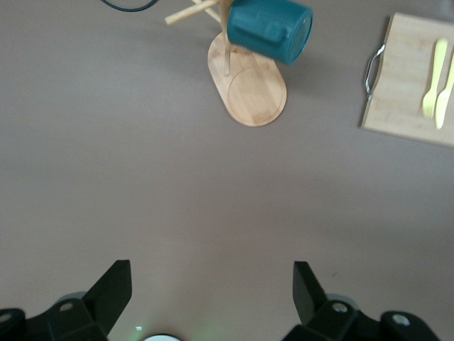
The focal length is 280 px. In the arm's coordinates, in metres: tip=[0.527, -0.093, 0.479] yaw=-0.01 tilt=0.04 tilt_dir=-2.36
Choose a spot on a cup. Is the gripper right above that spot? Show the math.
Cup: at (269, 32)
Spot straight below the gripper: (230, 176)
Gap right in the image: about 0.059 m
Gap up in the image: about 0.219 m
Image right, in the arm's axes = (cos(yaw), sin(yaw)) = (cos(-0.01), sin(-0.01)) = (1.000, -0.010)
Image up, in the arm's axes = (-sin(yaw), cos(yaw)) = (0.010, 1.000)
Move = gap right * image right + gap up * image up = 0.059 * (1.000, -0.010) + 0.219 * (0.010, 1.000) = (0.061, 0.218) m
Target = tip + move = (0.527, -0.093) + (0.061, 0.218) = (0.588, 0.125) m
Length of the move = sqrt(0.061^2 + 0.218^2) = 0.226 m
Lined up (within 0.02 m)? 0.226 >= 0.02, so no
